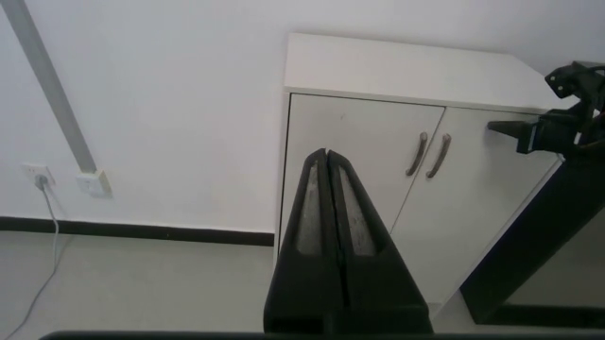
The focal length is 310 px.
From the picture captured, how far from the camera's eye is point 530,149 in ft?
1.427

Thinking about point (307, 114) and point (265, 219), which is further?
point (265, 219)

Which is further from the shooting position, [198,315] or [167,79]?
[198,315]

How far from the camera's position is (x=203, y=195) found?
100.9 centimetres

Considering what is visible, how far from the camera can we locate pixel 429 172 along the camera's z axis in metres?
0.573

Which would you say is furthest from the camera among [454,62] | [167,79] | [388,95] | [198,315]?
[198,315]

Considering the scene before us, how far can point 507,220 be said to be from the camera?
26.22 inches

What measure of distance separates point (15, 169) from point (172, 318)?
2.160ft

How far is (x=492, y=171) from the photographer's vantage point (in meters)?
0.579

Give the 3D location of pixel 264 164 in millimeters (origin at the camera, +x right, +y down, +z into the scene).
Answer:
(-109, -26, 923)

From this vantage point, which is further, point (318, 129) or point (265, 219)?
point (265, 219)

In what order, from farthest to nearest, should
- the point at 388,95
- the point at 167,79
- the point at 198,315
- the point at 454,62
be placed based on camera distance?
the point at 198,315 > the point at 167,79 > the point at 454,62 > the point at 388,95

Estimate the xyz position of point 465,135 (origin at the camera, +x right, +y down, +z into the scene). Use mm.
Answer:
(281, -65, 525)

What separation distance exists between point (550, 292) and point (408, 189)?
2.071 feet

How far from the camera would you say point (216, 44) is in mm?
699

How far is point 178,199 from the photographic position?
3.349ft

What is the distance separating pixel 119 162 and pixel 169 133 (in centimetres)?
20.6

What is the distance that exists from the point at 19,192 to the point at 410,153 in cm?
119.9

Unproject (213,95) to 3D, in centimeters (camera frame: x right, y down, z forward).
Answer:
(-22.0, -19.6, 77.9)

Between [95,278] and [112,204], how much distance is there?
0.827ft

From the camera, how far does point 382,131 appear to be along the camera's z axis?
0.512 metres

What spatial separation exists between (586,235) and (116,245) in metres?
1.384

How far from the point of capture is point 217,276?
1.068 m
